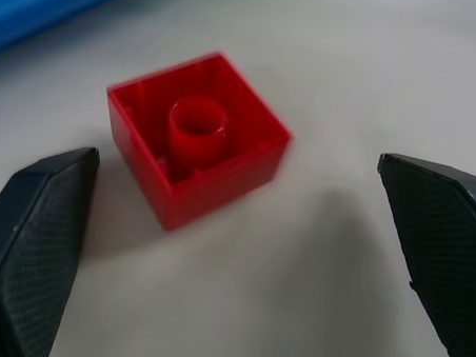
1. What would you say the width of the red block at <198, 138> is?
35 millimetres
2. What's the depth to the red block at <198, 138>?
89 millimetres
